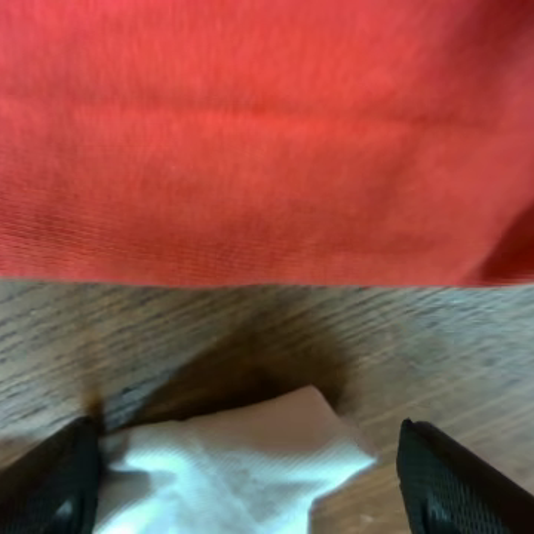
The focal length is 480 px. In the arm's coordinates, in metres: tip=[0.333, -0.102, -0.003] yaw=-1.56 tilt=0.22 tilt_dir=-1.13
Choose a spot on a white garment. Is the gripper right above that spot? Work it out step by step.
White garment: at (229, 472)
Spot straight below the gripper: (258, 442)
Offset right in the picture: about -0.006 m
Offset up in the picture: about -0.005 m
Picture right, in the arm's axes = (cos(yaw), sin(yaw)) = (cos(-1.56), sin(-1.56)) = (0.011, -1.000)
Picture up, in the arm's axes = (-sin(yaw), cos(yaw)) = (1.000, 0.011)
Move = offset right * picture right + offset up * picture up = -0.006 * (0.011, -1.000) + (-0.005) * (1.000, 0.011) = (-0.005, 0.006) m
New position = tip + move = (0.333, -0.102) + (-0.005, 0.006) = (0.328, -0.096) m
Length of the move = sqrt((-0.005)^2 + 0.006^2) = 0.008 m
Lined up (within 0.02 m)? 0.008 < 0.02, so yes
